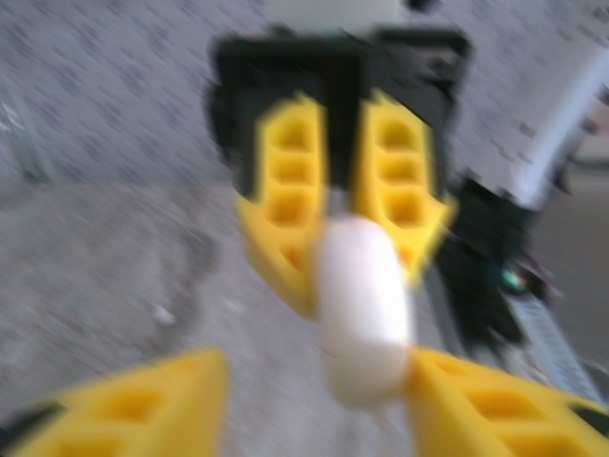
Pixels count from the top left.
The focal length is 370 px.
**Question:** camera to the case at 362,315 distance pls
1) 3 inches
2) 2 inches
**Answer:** 1) 3 inches

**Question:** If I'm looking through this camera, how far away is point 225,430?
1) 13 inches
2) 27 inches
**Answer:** 1) 13 inches

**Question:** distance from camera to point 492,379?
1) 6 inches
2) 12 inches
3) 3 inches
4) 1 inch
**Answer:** 3) 3 inches

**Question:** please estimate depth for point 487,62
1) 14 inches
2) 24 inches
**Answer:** 2) 24 inches

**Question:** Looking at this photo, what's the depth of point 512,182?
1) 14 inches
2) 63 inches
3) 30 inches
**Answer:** 1) 14 inches

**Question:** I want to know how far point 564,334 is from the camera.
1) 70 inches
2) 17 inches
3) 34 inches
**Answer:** 2) 17 inches

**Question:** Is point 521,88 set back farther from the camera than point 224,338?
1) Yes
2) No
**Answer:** 1) Yes

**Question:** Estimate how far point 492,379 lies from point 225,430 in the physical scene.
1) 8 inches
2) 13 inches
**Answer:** 2) 13 inches

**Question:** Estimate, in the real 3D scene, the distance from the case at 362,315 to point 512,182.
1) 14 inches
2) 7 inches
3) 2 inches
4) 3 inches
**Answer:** 1) 14 inches

